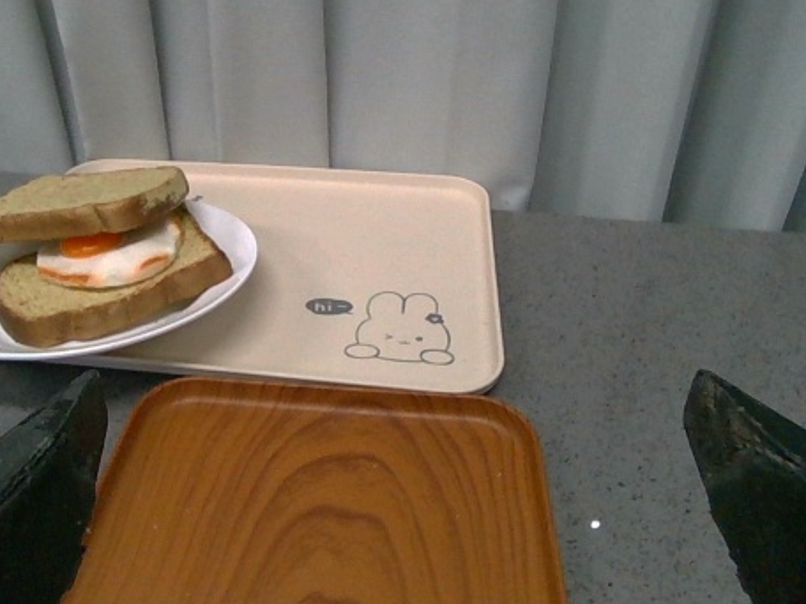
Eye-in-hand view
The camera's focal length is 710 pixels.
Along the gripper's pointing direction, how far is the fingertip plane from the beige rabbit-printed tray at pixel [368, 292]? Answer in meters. 0.330 meters.
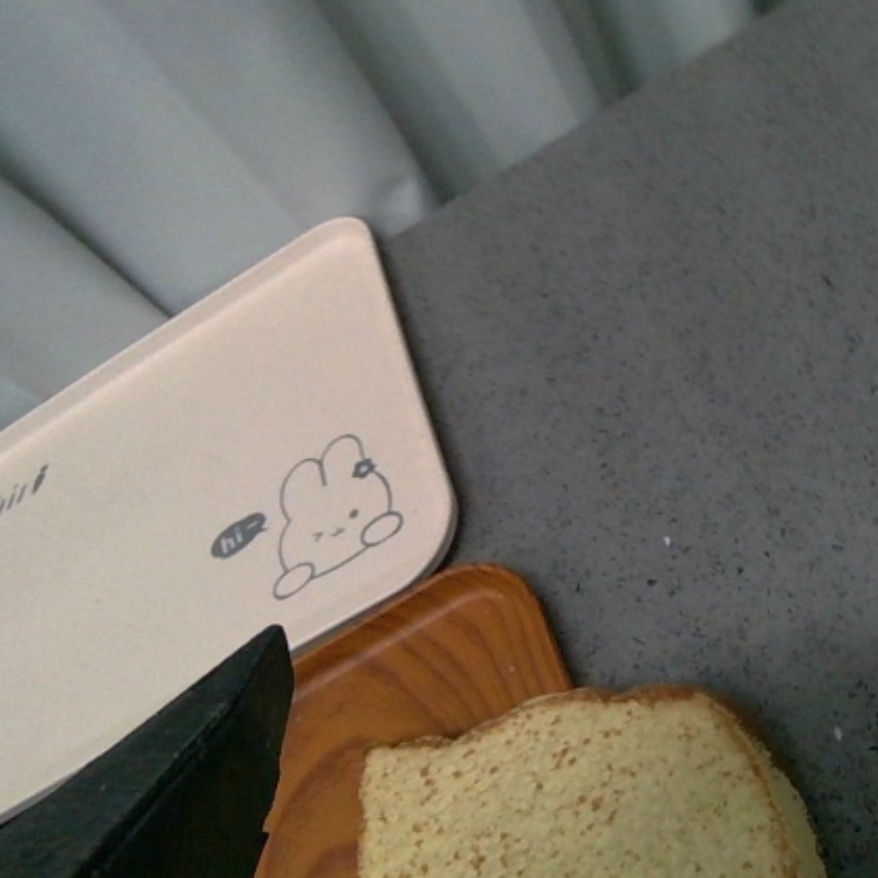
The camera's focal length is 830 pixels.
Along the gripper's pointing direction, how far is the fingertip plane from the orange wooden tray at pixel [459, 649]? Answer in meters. 0.155 meters.
